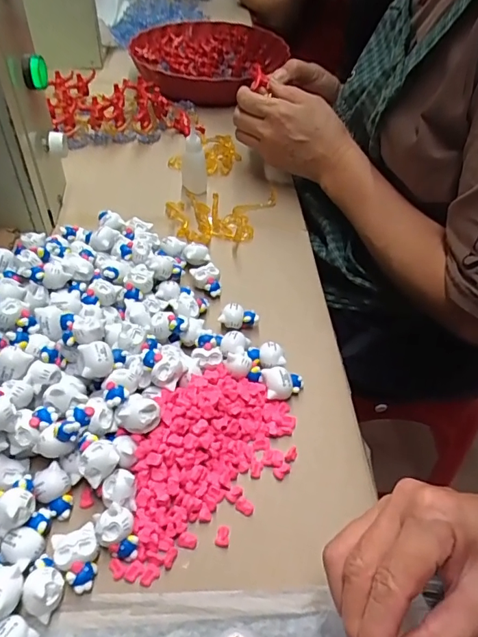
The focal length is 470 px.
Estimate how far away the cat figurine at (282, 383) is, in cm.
37.4
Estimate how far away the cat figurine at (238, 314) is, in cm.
41.6
